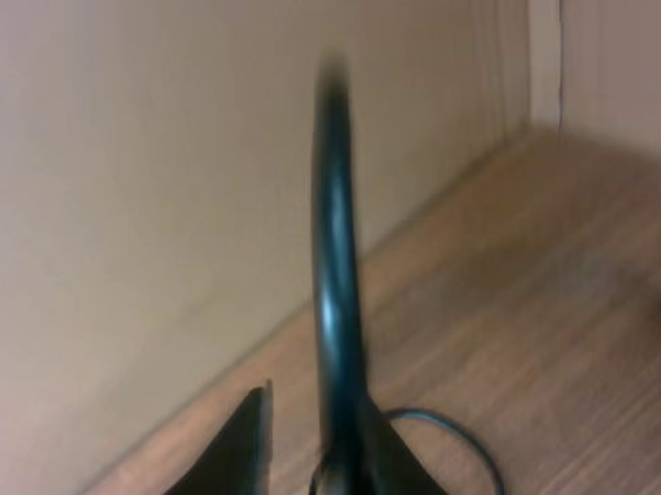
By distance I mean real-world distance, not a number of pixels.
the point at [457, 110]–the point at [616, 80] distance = 5 in
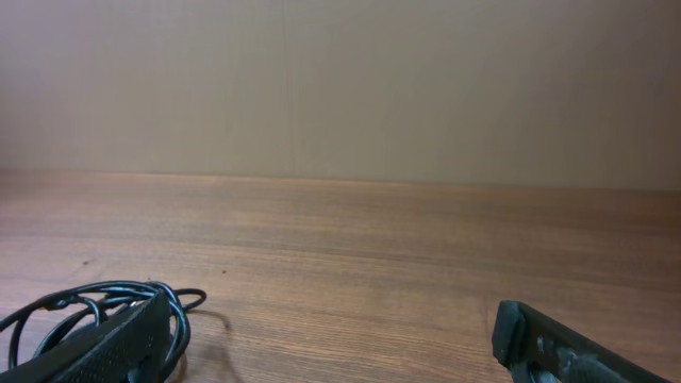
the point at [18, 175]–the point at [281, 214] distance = 26 in
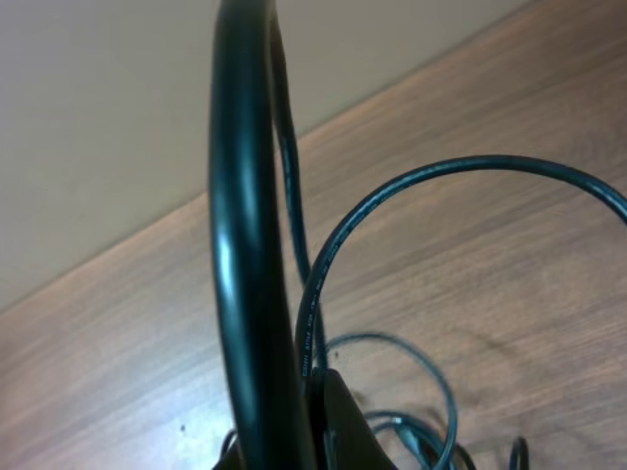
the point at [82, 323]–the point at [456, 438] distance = 20 in
